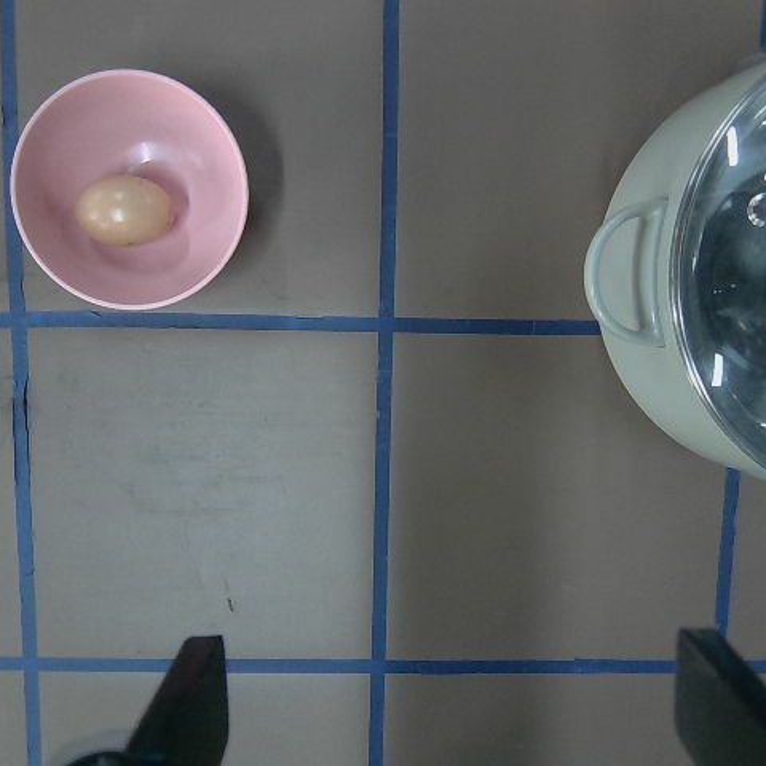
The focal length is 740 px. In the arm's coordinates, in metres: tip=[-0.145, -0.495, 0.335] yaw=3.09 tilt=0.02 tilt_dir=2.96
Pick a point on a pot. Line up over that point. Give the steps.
Pot: at (663, 383)
Going straight down, the gripper lands at: (397, 417)
Error right in the image: about 0.139 m
Error up in the image: about 0.032 m
Image right, in the arm's axes = (cos(yaw), sin(yaw)) = (cos(3.09), sin(3.09)) = (-0.999, 0.052)
Image up, in the arm's axes = (-sin(yaw), cos(yaw)) = (-0.052, -0.999)
Move = error right * image right + error up * image up = 0.139 * (-0.999, 0.052) + 0.032 * (-0.052, -0.999) = (-0.141, -0.025) m
New position = tip + move = (-0.145, -0.495) + (-0.141, -0.025) = (-0.286, -0.520) m
Distance to move = sqrt((-0.141)^2 + (-0.025)^2) = 0.143 m
Lined up to begin with (within 0.02 m)? 0.143 >= 0.02, so no
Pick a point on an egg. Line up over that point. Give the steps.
Egg: at (126, 208)
Going straight down, the gripper lands at: (397, 417)
Error right in the image: about -0.163 m
Error up in the image: about 0.134 m
Image right, in the arm's axes = (cos(yaw), sin(yaw)) = (cos(3.09), sin(3.09)) = (-0.999, 0.052)
Image up, in the arm's axes = (-sin(yaw), cos(yaw)) = (-0.052, -0.999)
Move = error right * image right + error up * image up = -0.163 * (-0.999, 0.052) + 0.134 * (-0.052, -0.999) = (0.156, -0.142) m
New position = tip + move = (-0.145, -0.495) + (0.156, -0.142) = (0.011, -0.637) m
Distance to move = sqrt(0.156^2 + (-0.142)^2) = 0.211 m
Lined up to begin with (within 0.02 m)? 0.211 >= 0.02, so no
